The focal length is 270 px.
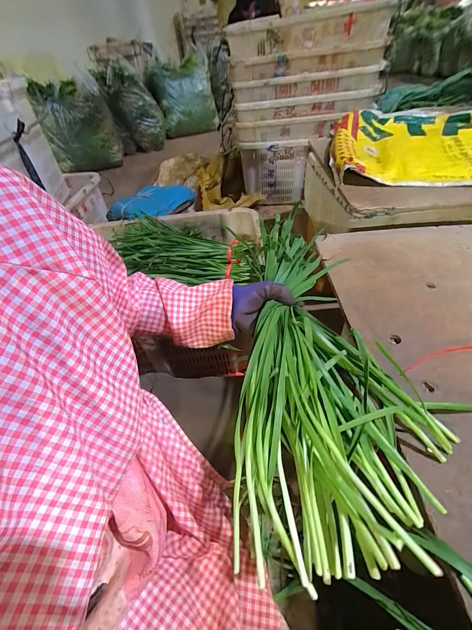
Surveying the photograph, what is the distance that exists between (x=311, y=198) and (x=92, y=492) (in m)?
1.248

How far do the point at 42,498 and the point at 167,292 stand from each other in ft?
0.904

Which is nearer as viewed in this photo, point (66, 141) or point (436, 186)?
point (436, 186)

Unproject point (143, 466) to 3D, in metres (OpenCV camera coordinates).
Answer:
(-0.113, 0.186, 0.327)

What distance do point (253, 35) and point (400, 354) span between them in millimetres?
1215

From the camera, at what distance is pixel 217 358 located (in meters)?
0.794

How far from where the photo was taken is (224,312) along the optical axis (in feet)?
1.358

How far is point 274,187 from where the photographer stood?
1542 millimetres

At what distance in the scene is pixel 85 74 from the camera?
181.6 cm

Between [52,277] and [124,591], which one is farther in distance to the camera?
[124,591]

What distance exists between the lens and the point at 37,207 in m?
0.204

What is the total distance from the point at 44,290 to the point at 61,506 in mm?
165

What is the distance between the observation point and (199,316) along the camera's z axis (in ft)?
1.349

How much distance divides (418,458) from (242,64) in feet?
4.715

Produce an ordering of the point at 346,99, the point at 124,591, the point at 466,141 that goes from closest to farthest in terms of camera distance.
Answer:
the point at 124,591, the point at 466,141, the point at 346,99

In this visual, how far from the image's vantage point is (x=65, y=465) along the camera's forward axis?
20.5cm

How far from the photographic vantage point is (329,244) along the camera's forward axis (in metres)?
0.725

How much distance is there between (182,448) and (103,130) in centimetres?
240.3

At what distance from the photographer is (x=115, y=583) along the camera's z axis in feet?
0.904

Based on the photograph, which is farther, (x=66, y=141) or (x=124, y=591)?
(x=66, y=141)

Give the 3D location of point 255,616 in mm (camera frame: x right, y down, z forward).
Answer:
(24, 361, 319)

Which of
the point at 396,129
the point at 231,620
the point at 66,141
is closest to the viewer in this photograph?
the point at 231,620

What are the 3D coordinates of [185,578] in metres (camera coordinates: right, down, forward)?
(-0.063, 0.330, 0.334)
